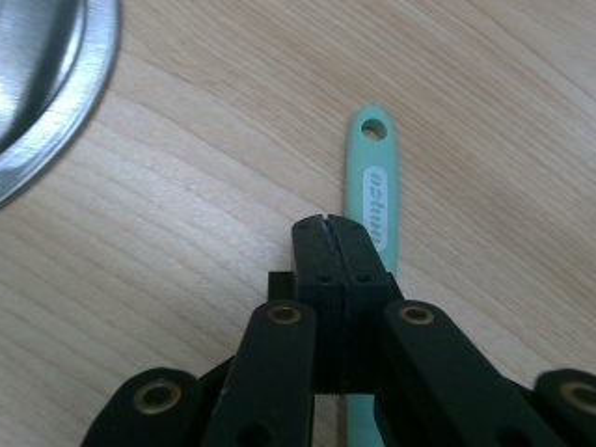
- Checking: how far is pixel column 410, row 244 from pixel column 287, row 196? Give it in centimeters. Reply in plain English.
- 3.8 cm or so.
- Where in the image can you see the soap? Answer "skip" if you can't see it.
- skip
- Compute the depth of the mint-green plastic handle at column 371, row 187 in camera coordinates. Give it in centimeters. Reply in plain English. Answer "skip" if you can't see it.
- That's 11.6 cm.
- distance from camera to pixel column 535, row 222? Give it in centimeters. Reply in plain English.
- About 12.5 cm from the camera.
